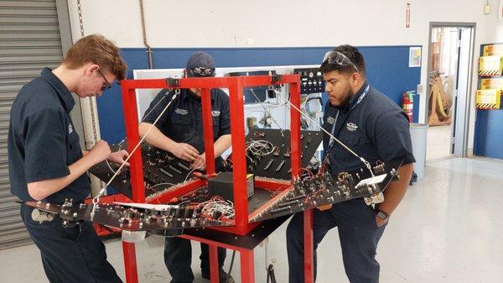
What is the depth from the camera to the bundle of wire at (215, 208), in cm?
146.0
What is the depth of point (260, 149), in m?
2.10
